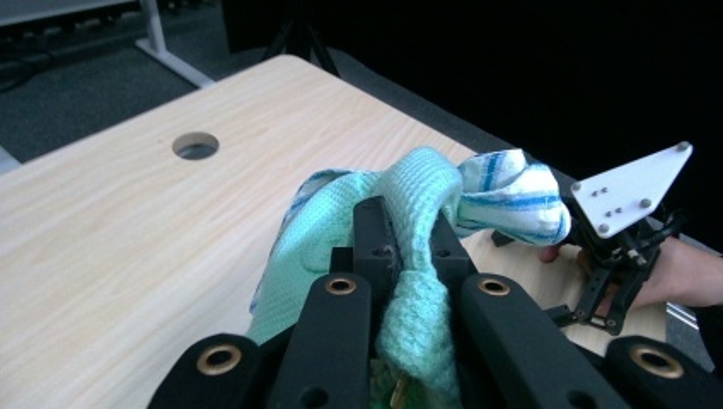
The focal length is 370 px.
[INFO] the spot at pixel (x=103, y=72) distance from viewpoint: 151.2 centimeters
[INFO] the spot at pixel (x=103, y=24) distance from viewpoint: 174.9 centimeters
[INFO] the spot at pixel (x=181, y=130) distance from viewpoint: 42.7 centimeters
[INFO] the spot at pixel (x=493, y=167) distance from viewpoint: 13.1 centimeters
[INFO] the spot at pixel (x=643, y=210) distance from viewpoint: 26.9 centimeters
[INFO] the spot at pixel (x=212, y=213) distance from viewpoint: 35.8 centimeters
